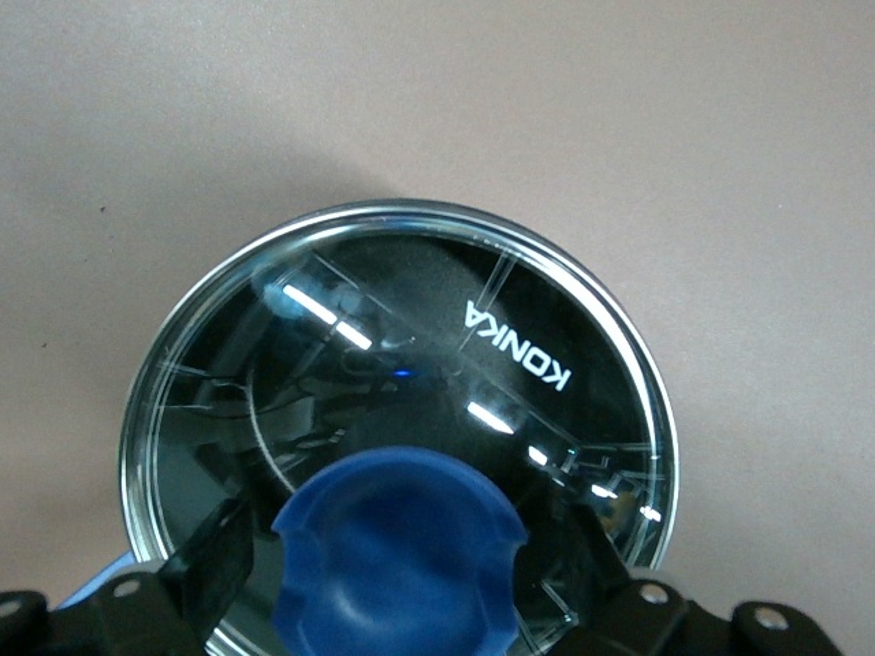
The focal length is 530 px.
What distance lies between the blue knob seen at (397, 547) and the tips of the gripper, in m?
The blue knob seen at (397, 547) is 0.038 metres away.

